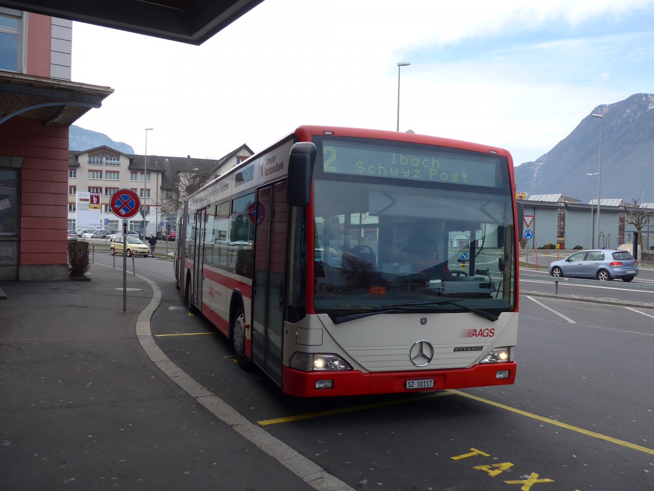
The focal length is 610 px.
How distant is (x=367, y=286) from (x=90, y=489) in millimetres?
2796

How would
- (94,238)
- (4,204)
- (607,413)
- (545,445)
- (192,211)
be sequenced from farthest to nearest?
1. (94,238)
2. (4,204)
3. (192,211)
4. (607,413)
5. (545,445)

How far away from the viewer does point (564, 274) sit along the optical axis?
29.8m

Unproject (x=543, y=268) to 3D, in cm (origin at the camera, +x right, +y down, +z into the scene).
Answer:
(1410, 151, 3947)

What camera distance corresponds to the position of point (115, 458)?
481cm

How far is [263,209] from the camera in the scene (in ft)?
22.8

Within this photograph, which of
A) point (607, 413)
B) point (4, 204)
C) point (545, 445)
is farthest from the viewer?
point (4, 204)

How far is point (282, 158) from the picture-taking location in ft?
20.8

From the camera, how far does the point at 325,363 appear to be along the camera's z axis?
5504mm

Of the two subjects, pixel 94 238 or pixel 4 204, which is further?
pixel 94 238

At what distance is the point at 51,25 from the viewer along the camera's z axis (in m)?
17.9

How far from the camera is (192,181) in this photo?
191ft

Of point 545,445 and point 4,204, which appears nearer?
point 545,445

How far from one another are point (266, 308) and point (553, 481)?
3.28 meters

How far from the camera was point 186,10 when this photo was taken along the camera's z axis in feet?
22.1

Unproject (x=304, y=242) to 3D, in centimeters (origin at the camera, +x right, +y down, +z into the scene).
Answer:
(-21, -3, 552)

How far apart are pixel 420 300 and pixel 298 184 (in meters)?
1.63

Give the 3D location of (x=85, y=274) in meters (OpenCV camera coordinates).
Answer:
(-8.63, 1.04, 21.66)

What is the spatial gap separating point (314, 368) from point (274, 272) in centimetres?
118

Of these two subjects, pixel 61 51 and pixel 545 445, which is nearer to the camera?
pixel 545 445

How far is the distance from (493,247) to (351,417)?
223cm

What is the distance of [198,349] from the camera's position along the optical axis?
9664 mm

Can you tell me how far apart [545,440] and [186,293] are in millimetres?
10960
